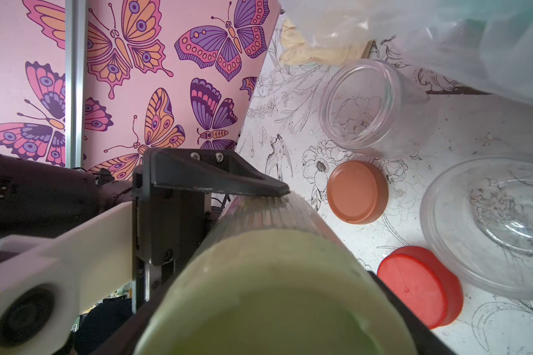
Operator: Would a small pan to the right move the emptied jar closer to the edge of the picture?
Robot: no
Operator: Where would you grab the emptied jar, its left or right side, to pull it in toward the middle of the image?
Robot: left
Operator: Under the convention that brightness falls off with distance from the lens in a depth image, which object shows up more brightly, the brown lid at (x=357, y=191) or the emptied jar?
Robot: the emptied jar
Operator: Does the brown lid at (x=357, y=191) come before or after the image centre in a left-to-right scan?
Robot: after
